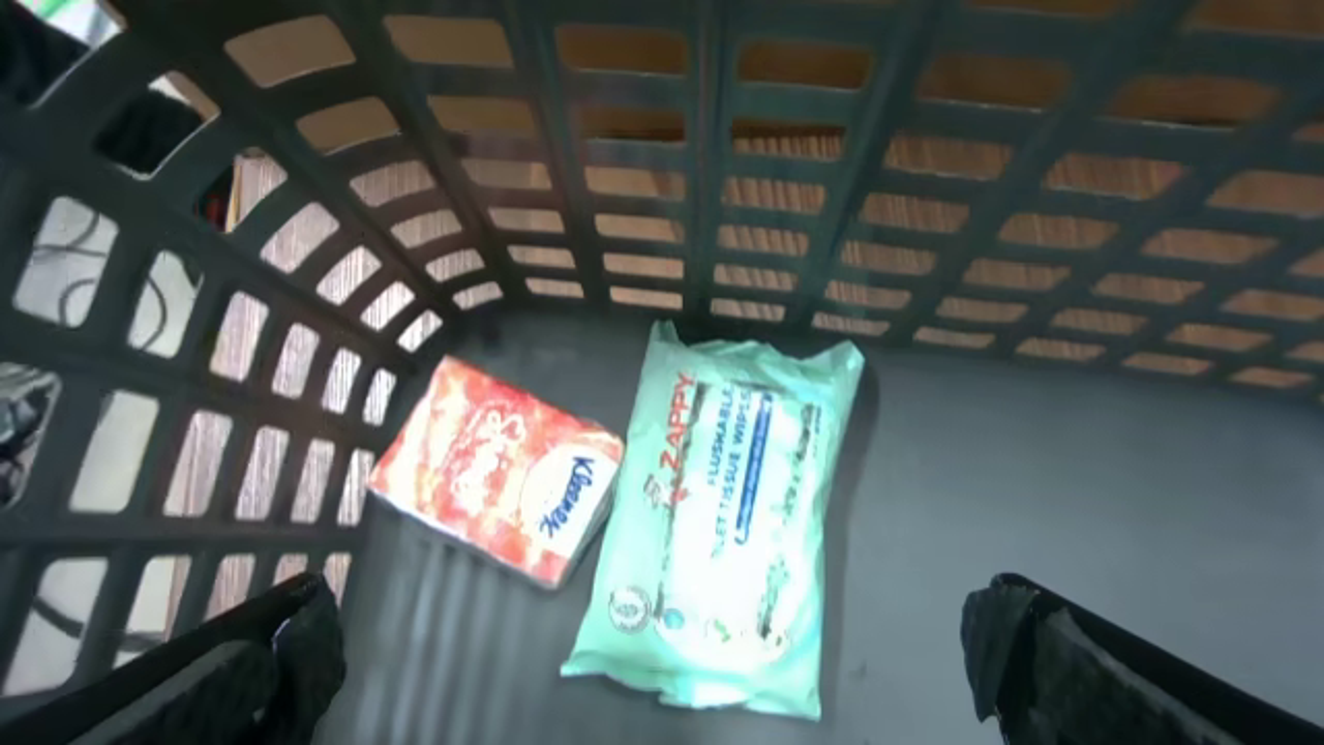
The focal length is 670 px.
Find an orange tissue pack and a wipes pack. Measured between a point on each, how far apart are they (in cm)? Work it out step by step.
Orange tissue pack: at (493, 474), depth ≈ 22.6 cm
Wipes pack: at (723, 516), depth ≈ 22.3 cm
Offset across the image ≈ 7.8 cm
Depth offset = 22.6 − 22.3 = 0.3 cm
Total distance = √(offset across the image² + depth offset²) = √(7.8² + 0.3²) = 7.8 cm
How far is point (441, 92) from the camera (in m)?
0.16
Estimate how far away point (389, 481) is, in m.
0.23
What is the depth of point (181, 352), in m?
0.16
